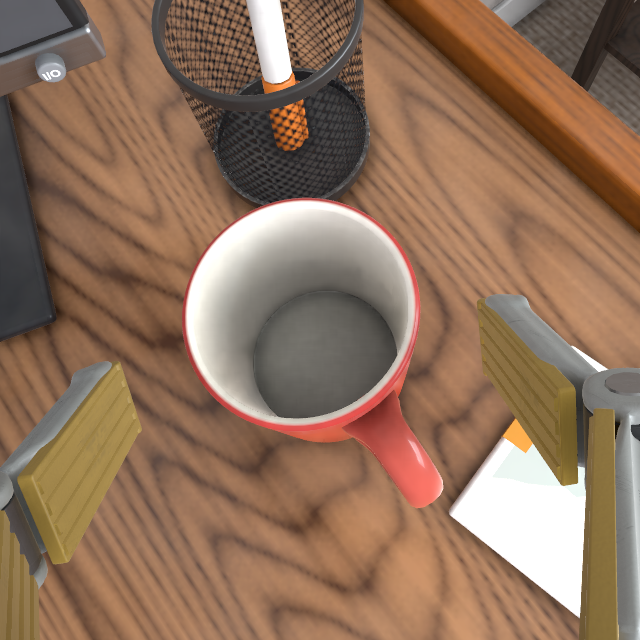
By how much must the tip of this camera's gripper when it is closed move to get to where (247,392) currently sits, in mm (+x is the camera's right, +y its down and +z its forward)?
(-25, 12, 77)

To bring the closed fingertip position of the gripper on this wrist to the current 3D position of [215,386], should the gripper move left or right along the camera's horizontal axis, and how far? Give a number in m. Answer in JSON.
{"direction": "left", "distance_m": 0.029}

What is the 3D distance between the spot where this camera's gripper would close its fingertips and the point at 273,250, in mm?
81

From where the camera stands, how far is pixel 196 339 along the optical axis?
0.202 metres

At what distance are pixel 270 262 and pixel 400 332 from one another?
60mm

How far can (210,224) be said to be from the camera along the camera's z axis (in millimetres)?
316

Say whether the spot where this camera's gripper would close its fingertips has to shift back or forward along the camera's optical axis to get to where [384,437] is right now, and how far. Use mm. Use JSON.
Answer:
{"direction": "forward", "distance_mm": 23}

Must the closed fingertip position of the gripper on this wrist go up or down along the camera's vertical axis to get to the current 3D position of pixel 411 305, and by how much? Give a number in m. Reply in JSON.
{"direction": "up", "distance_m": 0.023}

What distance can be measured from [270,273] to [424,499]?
0.361 feet

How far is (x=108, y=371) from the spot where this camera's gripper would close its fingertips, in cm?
5.6

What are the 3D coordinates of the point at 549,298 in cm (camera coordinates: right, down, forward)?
(10.9, -1.0, 28.7)

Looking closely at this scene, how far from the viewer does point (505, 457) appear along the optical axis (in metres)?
0.265

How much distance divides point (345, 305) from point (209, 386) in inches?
4.33

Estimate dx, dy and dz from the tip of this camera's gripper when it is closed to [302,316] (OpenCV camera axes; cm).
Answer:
(-0.4, -2.0, 11.9)

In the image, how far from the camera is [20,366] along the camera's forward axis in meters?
0.307

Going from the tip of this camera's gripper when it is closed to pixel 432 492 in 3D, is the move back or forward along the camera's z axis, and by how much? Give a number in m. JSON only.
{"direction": "forward", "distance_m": 0.031}

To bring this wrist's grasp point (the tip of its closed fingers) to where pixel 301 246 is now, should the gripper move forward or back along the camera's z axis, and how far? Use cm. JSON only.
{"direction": "forward", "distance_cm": 6.9}

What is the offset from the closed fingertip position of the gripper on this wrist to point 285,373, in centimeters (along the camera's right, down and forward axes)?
(-1.1, 0.7, 11.3)

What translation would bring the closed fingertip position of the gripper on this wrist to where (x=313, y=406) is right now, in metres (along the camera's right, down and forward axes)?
(0.002, 0.022, 0.107)

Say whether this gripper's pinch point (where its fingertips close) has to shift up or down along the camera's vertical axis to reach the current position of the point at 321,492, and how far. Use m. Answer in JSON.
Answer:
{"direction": "down", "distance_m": 0.061}
